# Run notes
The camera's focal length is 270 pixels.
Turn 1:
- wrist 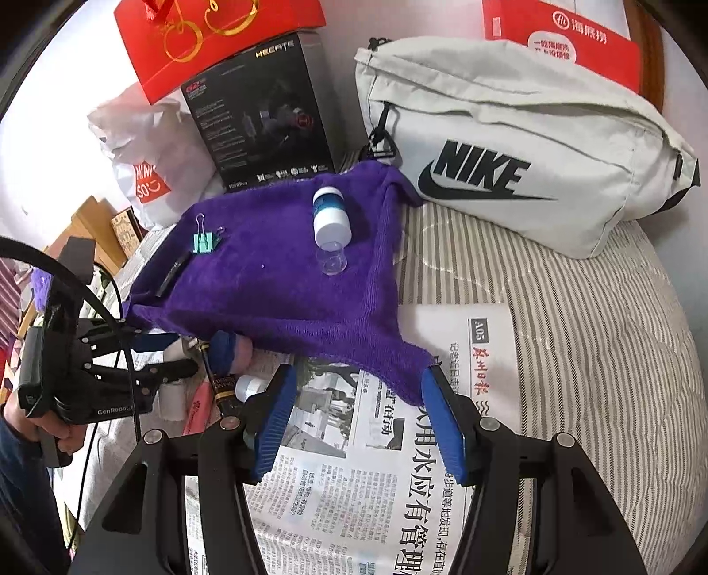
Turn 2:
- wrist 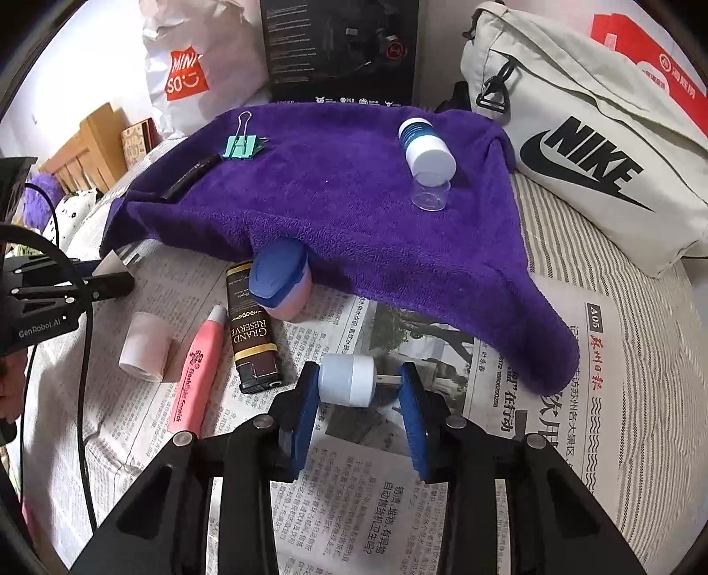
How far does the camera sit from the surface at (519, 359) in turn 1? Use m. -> The distance between the lens and the surface at (519, 359) in turn 1 is 0.176 metres.
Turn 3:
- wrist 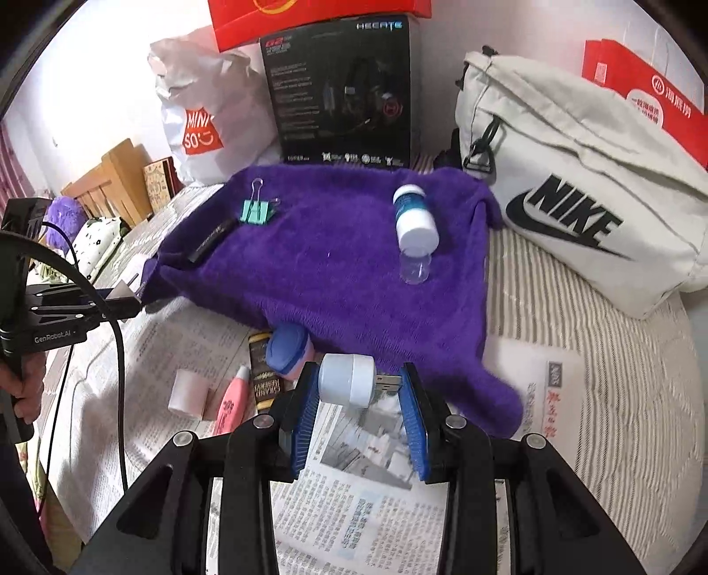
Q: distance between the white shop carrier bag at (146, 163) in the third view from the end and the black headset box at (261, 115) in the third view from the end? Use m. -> The real-world distance between the white shop carrier bag at (146, 163) in the third view from the end and the black headset box at (261, 115) in the third view from the end is approximately 0.203 metres.
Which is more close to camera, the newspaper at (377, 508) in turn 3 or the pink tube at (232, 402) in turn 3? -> Comparing the newspaper at (377, 508) in turn 3 and the pink tube at (232, 402) in turn 3, the smaller distance from the camera belongs to the newspaper.
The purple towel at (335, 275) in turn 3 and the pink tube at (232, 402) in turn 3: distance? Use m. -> The Euclidean distance from the purple towel at (335, 275) in turn 3 to the pink tube at (232, 402) in turn 3 measures 0.138 metres.
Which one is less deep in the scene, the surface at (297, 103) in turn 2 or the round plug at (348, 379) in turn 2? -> The nearer to the camera, of the surface at (297, 103) in turn 2 and the round plug at (348, 379) in turn 2, is the round plug at (348, 379) in turn 2.
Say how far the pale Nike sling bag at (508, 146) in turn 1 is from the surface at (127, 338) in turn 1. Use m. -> A string stretched from the pale Nike sling bag at (508, 146) in turn 1 to the surface at (127, 338) in turn 1 would measure 0.387 metres.
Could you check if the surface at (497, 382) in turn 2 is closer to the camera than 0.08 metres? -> no
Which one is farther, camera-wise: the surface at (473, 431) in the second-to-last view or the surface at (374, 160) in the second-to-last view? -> Depth comparison of the surface at (473, 431) in the second-to-last view and the surface at (374, 160) in the second-to-last view: the farther is the surface at (374, 160) in the second-to-last view.
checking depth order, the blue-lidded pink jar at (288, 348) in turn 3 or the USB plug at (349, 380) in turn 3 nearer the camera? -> In the comparison between the blue-lidded pink jar at (288, 348) in turn 3 and the USB plug at (349, 380) in turn 3, the closer to the camera is the USB plug.
